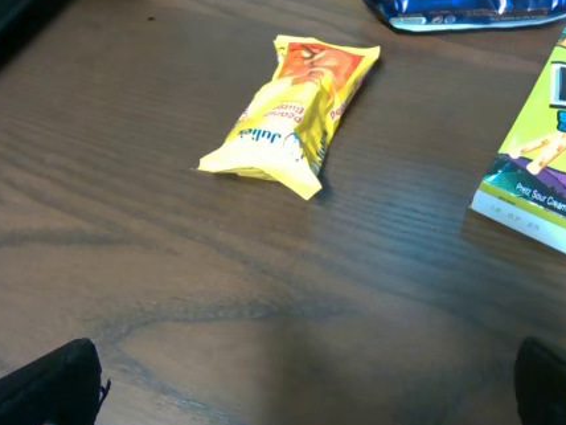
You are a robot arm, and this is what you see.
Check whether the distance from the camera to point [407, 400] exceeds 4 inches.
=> yes
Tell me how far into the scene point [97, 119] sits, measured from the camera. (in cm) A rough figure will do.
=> That's 26 centimetres.
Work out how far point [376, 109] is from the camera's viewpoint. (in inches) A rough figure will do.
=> It's 10 inches away.
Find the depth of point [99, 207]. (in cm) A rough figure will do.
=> About 23 centimetres.
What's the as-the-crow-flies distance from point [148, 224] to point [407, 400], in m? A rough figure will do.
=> roughly 0.15 metres
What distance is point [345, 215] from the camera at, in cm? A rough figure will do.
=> Maybe 22 centimetres.
